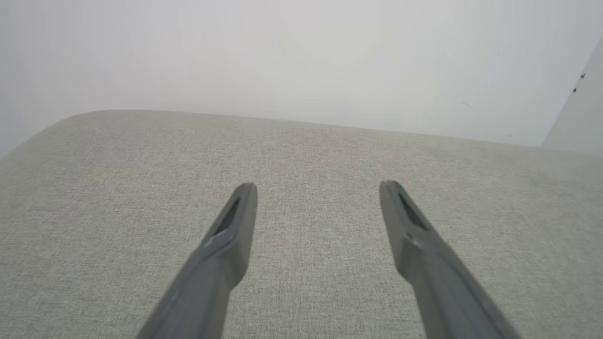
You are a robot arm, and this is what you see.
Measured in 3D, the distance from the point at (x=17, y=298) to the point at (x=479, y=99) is 81cm.
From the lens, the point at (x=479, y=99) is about 68cm away.
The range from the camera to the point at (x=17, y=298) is 23cm.
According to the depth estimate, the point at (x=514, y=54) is 63cm from the camera.
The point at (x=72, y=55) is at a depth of 58cm.
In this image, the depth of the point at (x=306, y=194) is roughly 34cm.
